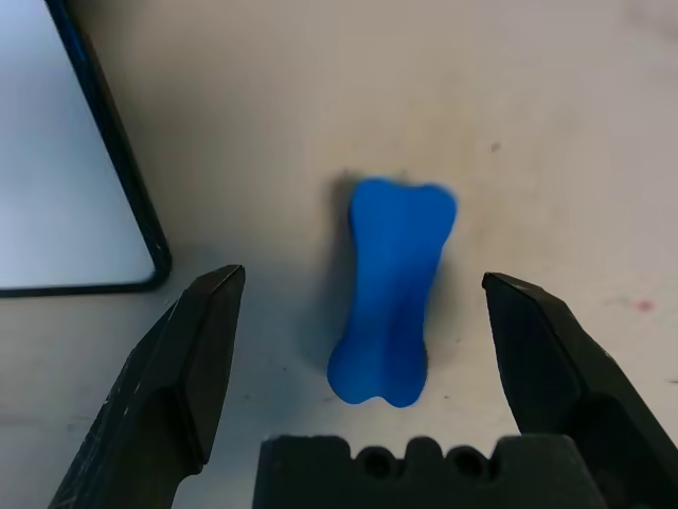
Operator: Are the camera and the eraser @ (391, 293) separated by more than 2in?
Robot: Yes.
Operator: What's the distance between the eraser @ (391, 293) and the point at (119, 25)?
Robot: 12.6cm
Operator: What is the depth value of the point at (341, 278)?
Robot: Looks like 14.3cm.
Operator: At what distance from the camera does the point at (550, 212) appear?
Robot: It's 13.6cm away.
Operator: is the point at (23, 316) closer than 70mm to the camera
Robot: No.
